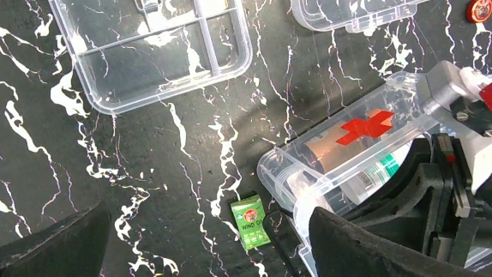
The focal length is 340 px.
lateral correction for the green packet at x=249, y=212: 4.2 centimetres right
